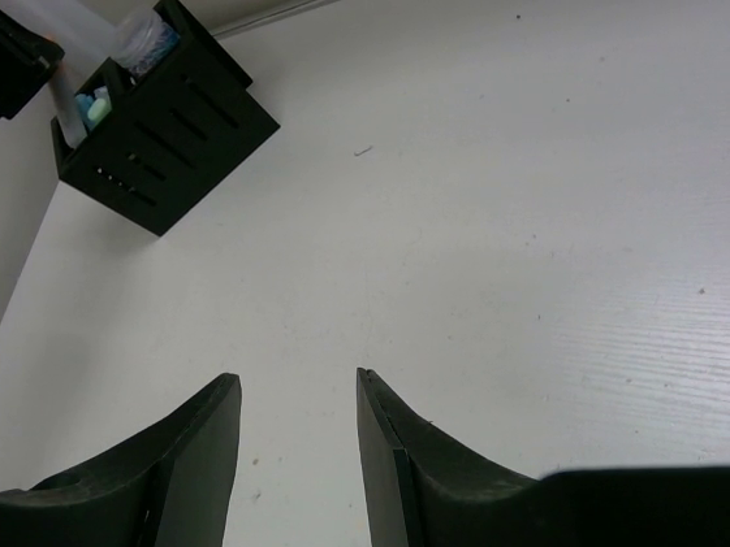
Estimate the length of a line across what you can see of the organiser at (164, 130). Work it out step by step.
Real size ≈ 21.8 cm
Edge pixels: (82, 192), (230, 55)
Size in the image = √((230 - 82)² + (192 - 55)²) = 202 px
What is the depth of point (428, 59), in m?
0.46
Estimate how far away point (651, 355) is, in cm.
29.1
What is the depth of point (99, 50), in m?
0.93
